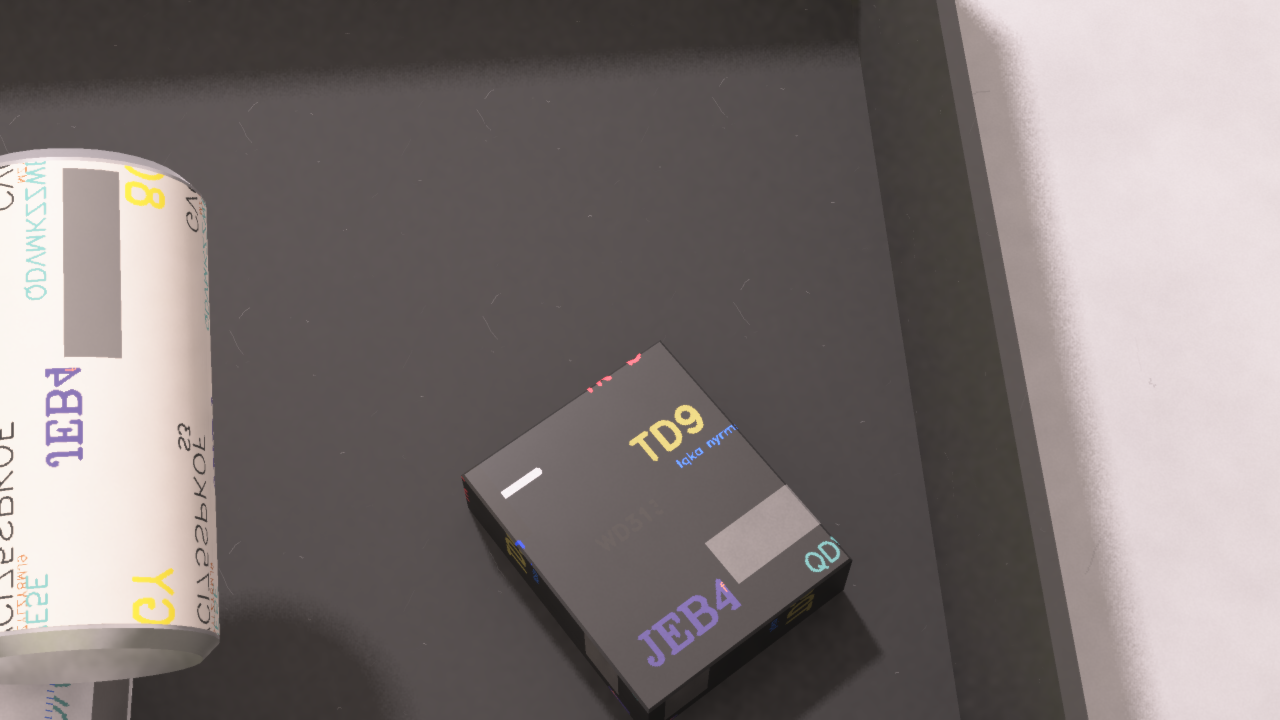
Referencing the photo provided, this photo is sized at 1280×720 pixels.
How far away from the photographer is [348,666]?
529 mm

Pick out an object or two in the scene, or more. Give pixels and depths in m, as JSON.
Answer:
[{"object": "box", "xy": [655, 534], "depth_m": 0.519}]

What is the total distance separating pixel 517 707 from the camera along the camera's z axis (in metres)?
0.52

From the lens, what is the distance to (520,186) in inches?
23.89

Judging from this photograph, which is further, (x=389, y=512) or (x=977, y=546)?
(x=389, y=512)

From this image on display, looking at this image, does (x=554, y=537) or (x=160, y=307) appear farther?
(x=554, y=537)

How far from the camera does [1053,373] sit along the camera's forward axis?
0.58m

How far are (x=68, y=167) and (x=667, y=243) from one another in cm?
22.5

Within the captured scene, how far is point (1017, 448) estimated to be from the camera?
433mm

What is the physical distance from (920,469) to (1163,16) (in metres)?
0.21

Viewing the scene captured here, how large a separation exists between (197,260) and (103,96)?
0.673 ft

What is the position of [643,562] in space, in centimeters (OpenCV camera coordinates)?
(0.1, 5.9, 51.5)

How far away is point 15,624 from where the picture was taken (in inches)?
15.52

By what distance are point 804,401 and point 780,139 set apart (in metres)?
0.10

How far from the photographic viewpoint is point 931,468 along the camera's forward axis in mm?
543

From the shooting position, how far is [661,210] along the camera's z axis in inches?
23.71

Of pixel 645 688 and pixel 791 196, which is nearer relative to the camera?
pixel 645 688

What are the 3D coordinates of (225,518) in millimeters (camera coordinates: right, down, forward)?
(-129, 49, 550)
